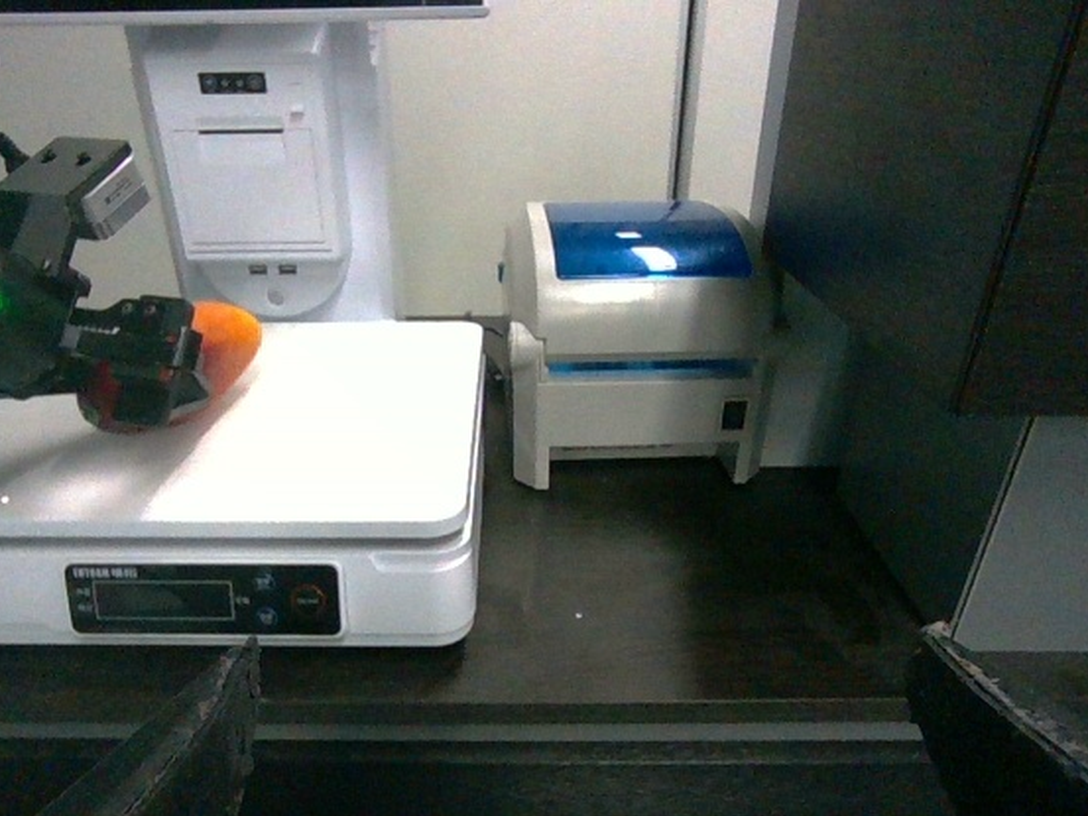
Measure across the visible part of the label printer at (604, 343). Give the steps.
Actual size ≈ 16.4 cm
Edges: (508, 346), (764, 339)
Size in the image = √((764 − 508)² + (346 − 339)²) = 256 px
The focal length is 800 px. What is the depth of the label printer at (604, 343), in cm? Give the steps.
Distance from the camera = focal length × actual size ÷ size in the image = 800 × 16.4 ÷ 256 = 51.2 cm
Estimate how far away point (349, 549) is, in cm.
37.1
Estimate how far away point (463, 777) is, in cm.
40.0
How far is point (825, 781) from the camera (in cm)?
41.5
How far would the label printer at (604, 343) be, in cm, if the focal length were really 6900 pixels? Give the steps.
Distance from the camera = focal length × actual size ÷ size in the image = 6900 × 16.4 ÷ 256 = 442.0 cm
